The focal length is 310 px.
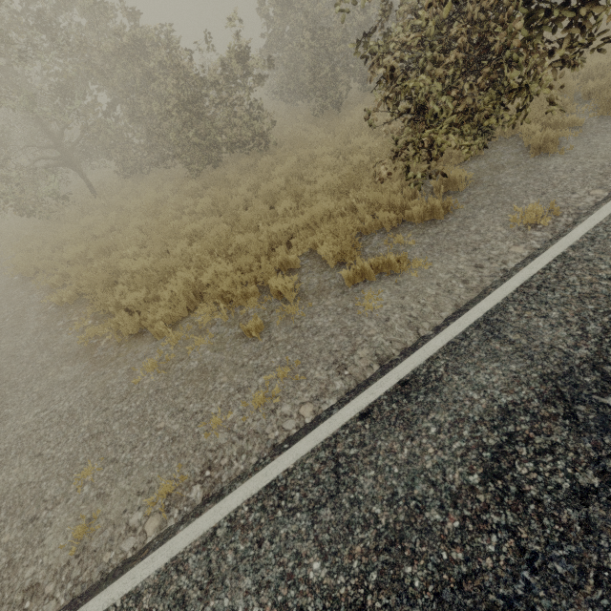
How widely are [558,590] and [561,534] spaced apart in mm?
339

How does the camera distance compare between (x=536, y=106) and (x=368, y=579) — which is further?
(x=536, y=106)

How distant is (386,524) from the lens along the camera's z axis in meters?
2.50

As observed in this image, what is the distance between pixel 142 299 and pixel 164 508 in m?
4.52

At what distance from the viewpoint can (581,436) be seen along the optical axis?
2.54 metres

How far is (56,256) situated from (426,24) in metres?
12.2

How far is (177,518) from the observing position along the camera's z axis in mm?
3170

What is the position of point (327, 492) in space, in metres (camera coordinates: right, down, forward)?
(0.21, 1.72, 2.82)

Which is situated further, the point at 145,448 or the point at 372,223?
the point at 372,223

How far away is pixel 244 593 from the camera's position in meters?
2.45

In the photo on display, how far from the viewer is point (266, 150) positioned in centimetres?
1201

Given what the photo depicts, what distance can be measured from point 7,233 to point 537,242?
76.8 ft

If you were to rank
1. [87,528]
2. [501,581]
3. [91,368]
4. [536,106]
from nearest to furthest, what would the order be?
[501,581], [87,528], [91,368], [536,106]

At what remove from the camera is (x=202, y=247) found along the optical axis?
6.99 m

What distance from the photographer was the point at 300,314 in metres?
5.01

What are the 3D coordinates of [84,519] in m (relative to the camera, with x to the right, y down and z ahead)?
(-2.43, 2.36, 3.37)

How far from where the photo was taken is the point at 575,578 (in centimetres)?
199

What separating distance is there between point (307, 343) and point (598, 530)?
10.7 ft

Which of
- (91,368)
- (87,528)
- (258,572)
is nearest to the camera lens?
(258,572)

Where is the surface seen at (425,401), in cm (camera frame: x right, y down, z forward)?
(125, 100, 318)

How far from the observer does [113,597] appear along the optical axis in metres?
2.72

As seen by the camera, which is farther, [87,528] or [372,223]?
[372,223]

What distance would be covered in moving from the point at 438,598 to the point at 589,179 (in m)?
6.84
